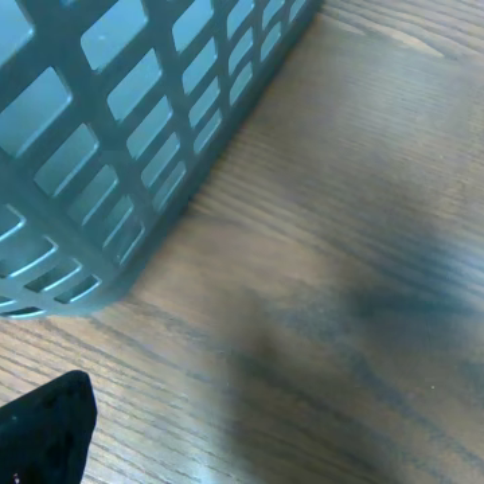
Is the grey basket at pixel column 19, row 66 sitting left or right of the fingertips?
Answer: I'd say left.
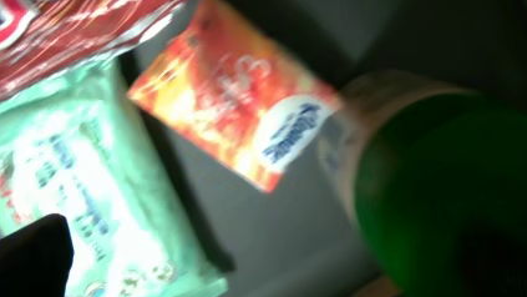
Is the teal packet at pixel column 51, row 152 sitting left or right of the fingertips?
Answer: I'd say left.
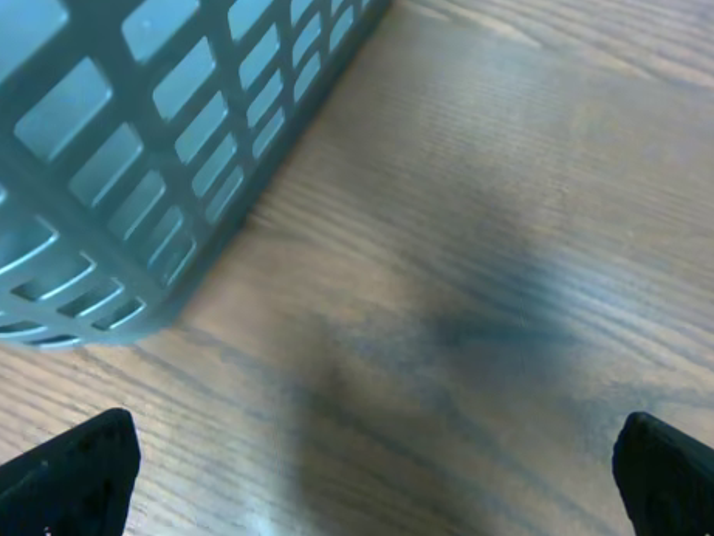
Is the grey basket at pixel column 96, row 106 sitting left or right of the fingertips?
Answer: I'd say left.
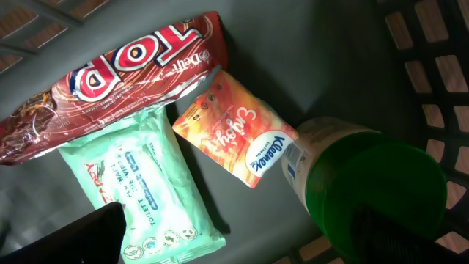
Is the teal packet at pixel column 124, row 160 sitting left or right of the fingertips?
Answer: I'd say left.
